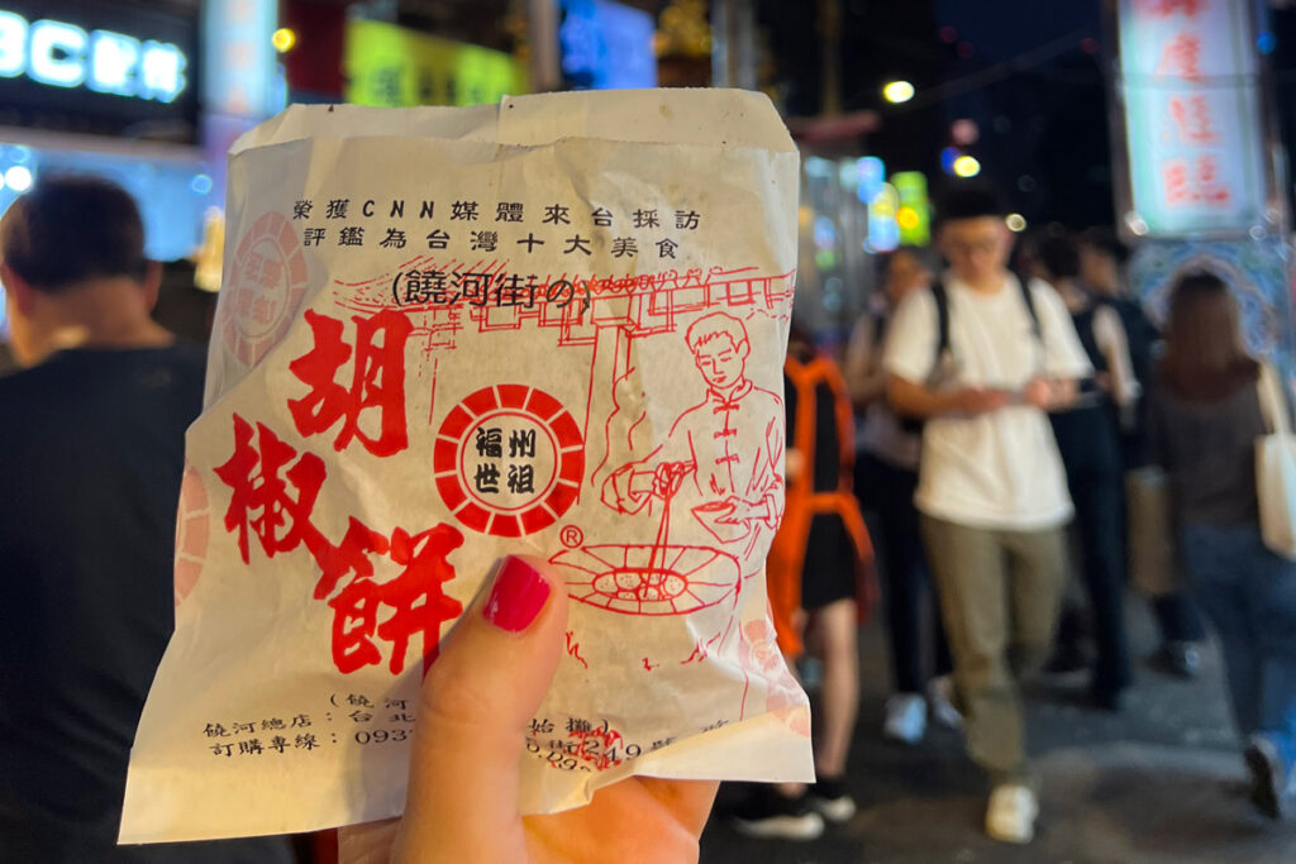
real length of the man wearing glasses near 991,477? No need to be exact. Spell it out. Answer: One hundred seventy centimetres
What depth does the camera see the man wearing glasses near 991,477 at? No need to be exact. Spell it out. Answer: Three hundred eighteen centimetres
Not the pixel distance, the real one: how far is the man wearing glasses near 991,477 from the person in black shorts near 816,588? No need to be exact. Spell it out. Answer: Fifty-five centimetres
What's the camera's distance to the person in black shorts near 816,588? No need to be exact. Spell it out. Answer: Three hundred thirty-six centimetres
